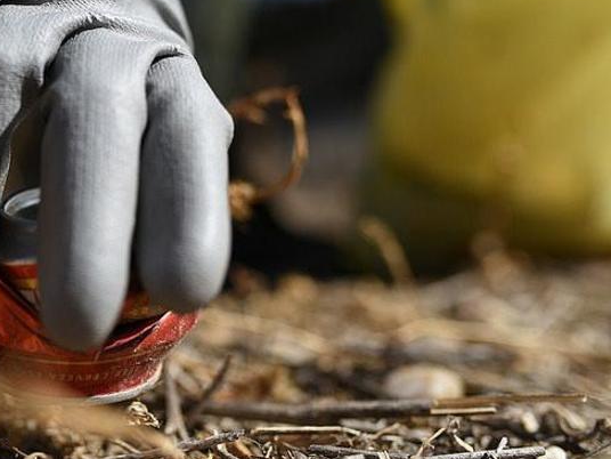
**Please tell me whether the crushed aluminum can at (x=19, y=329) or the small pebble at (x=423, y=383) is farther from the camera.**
the small pebble

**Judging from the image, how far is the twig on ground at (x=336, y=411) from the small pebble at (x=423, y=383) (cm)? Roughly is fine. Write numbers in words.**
six centimetres

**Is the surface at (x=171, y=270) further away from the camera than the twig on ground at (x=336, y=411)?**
no

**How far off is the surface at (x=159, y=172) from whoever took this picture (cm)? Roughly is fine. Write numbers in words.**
thirty-eight centimetres

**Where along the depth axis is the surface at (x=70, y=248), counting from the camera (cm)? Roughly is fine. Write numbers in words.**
thirty-seven centimetres

